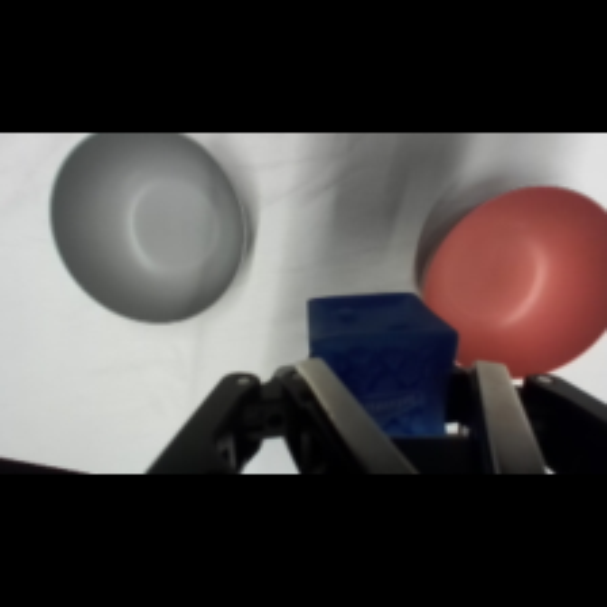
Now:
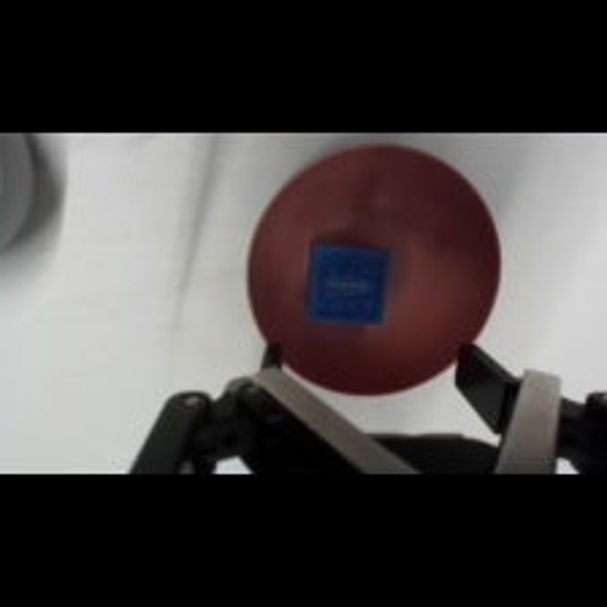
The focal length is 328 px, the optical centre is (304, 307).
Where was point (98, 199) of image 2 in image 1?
[280, 241]
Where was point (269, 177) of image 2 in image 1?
[415, 211]
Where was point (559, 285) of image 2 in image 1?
out of view
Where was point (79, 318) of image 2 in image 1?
[262, 334]
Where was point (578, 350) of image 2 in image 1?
out of view
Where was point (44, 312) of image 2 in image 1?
[236, 331]
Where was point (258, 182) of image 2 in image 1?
[406, 216]
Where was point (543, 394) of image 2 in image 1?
on the gripper
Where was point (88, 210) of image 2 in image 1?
[272, 250]
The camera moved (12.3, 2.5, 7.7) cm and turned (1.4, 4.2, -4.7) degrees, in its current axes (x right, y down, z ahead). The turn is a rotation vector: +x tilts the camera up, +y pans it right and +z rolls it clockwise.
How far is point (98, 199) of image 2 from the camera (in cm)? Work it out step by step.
In image 1: (280, 241)
Lens distortion: small
Without the rotation = (280, 241) rotated by (-1.4, -4.2, 4.7) degrees = (261, 246)
Parallax in x = 261 − 98 = 163 px
Pixels from centre = 261 − 304 = -43 px
Depth = (focal length × move right − pixels from centre × move ahead) / parallax = (328 × 12.3 − (-43) × 7.7) / 163 = (4034.4 − (-331.1)) / 163 = 4365.5 / 163 = 26.8 cm
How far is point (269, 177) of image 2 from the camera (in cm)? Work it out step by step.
In image 1: (415, 211)
Lens distortion: small
Without the rotation = (415, 211) rotated by (-1.4, -4.2, 4.7) degrees = (395, 230)
Parallax in x = 395 − 269 = 126 px
Pixels from centre = 395 − 304 = 91 px
Depth = (focal length × move right − pixels from centre × move ahead) / parallax = (328 × 12.3 − 91 × 7.7) / 126 = (4034.4 − 700.7) / 126 = 3333.7 / 126 = 26.5 cm
